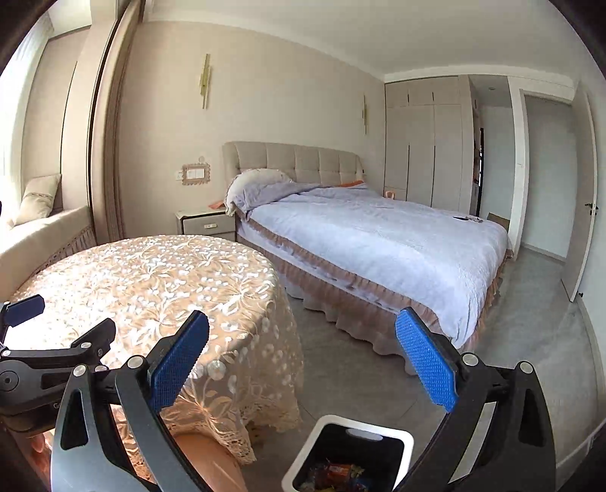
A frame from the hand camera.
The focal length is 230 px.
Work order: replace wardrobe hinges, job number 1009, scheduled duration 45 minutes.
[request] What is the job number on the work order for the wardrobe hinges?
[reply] The job number is 1009.
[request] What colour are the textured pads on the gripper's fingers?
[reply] Blue
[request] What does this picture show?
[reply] A bedroom with a made bed, a round table under a lacy floral cloth, wardrobes and an open door, seen past black gripper arms with blue pads.
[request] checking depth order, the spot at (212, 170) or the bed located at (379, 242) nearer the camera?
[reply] Looks like the bed located at (379, 242).
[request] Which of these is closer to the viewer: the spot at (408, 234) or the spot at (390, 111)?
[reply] The spot at (408, 234) is in front.
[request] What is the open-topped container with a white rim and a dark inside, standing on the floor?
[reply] A trash bin
